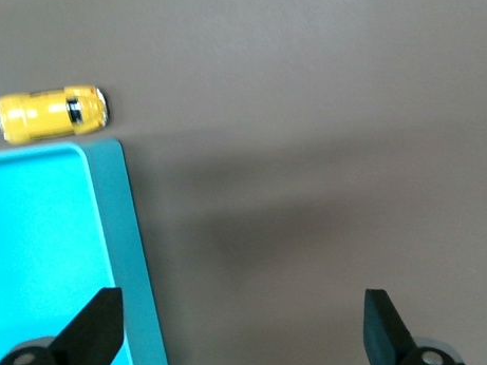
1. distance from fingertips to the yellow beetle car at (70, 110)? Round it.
0.32m
